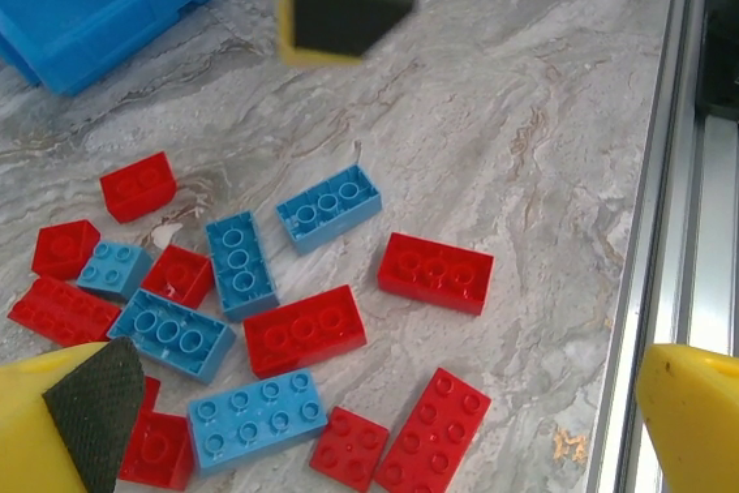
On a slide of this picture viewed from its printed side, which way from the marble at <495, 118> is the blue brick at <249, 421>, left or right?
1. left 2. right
1
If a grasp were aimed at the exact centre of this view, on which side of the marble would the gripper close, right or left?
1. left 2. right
1
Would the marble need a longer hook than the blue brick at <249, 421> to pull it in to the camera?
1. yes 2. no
1
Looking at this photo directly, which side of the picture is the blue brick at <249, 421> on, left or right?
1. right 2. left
2
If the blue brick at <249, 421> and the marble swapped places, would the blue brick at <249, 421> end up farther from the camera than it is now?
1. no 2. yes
2
